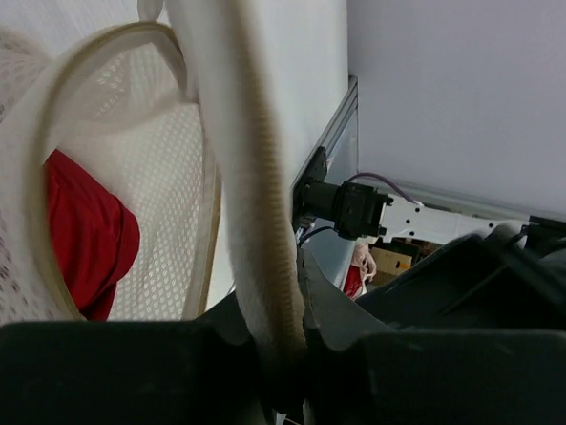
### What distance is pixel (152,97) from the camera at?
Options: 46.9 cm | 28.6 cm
28.6 cm

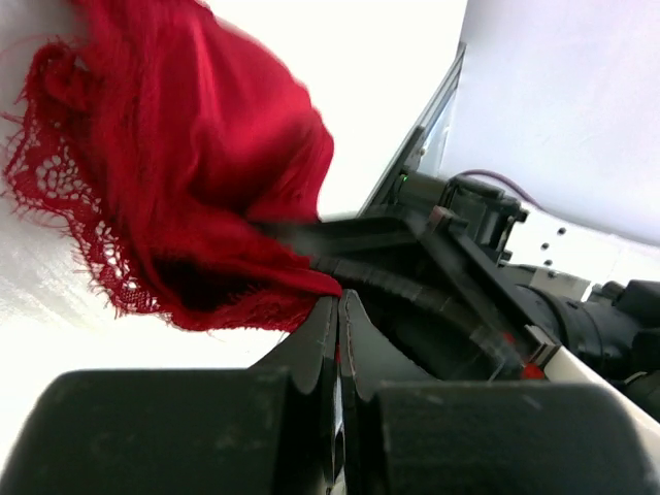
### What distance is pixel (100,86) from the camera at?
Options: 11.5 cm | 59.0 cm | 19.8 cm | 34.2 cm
11.5 cm

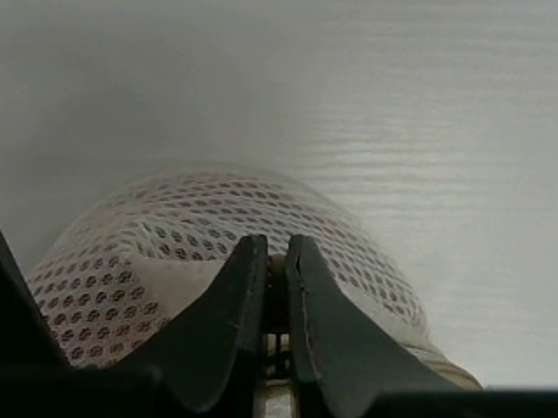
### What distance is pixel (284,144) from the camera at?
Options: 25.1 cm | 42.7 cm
25.1 cm

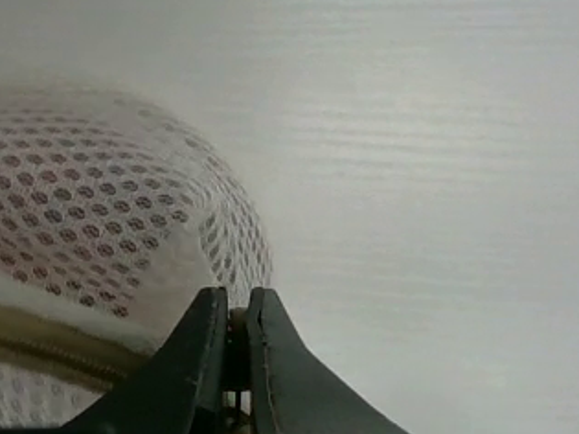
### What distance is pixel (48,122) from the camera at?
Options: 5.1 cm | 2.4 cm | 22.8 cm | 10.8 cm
22.8 cm

